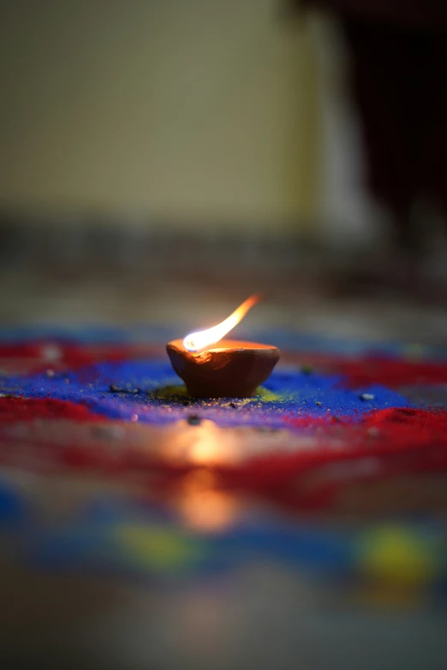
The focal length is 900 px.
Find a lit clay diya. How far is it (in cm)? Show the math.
Location: (223, 360)
Endpoints: (172, 364), (279, 355)
Size in the image = √((279 − 172)² + (364 − 355)²) = 107 px
Physical size ≈ 6.0 cm
Depth = focal length × physical size ÷ size in the image = 900 × 6.0 ÷ 107 = 50.5 cm
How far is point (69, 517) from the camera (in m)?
0.351
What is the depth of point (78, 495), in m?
0.364
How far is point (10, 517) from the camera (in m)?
0.351
